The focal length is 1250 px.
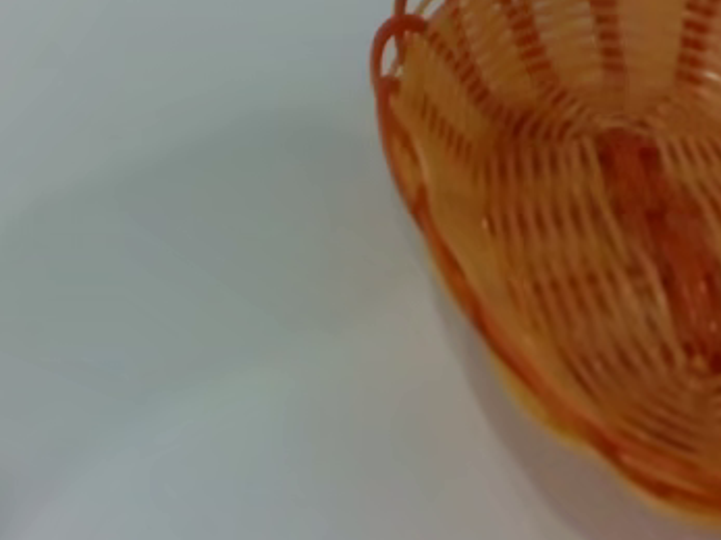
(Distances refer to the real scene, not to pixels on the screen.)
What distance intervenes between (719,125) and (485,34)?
0.064 metres

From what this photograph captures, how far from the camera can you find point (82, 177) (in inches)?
13.95

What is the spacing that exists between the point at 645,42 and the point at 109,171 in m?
0.150

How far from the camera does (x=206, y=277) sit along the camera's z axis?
0.330m

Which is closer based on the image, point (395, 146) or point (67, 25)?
point (395, 146)

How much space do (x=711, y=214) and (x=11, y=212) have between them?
7.24 inches

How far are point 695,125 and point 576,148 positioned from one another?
0.105ft

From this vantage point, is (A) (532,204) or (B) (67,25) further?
(B) (67,25)

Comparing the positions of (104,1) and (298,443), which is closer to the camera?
(298,443)

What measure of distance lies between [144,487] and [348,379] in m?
0.057

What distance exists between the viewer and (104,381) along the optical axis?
0.306 meters

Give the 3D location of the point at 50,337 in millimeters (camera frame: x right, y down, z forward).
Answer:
(-79, 17, 315)

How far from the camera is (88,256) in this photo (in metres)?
0.334

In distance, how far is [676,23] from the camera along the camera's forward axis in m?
0.341

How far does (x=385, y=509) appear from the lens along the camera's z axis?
284 millimetres

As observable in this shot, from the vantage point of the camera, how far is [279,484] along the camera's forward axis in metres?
0.288

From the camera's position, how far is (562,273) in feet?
0.995

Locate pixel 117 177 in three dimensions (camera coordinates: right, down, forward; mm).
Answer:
(-69, -26, 355)

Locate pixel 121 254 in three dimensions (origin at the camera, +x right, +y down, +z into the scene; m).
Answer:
(-0.064, -0.004, 0.335)

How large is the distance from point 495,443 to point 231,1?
18.6cm

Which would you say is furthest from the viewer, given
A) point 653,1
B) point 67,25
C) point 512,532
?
point 67,25

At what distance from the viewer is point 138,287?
32.7 centimetres

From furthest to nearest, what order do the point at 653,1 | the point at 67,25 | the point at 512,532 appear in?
1. the point at 67,25
2. the point at 653,1
3. the point at 512,532
